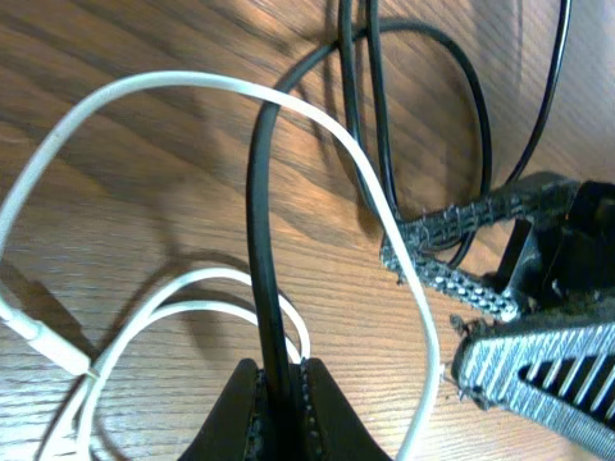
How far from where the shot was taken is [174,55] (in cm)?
12.1

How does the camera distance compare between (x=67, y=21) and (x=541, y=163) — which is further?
(x=541, y=163)

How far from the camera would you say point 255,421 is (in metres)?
0.07

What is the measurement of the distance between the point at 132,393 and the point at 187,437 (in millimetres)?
30

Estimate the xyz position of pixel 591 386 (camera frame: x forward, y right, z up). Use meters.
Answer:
(0.114, 0.075, -0.041)

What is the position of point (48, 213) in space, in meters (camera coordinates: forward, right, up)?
(0.107, -0.070, 0.005)

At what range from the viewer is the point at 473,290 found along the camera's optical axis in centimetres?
18.0

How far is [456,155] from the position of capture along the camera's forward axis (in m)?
0.22

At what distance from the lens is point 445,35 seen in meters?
0.19

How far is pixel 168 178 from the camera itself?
0.13m

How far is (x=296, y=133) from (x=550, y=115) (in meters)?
0.20

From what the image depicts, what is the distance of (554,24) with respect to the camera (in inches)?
10.16

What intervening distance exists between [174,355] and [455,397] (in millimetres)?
193

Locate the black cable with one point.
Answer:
(265,231)

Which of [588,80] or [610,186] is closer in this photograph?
[610,186]

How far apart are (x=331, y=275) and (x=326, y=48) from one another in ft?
0.29

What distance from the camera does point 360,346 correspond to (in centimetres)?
19.7

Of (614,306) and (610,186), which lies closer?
(614,306)
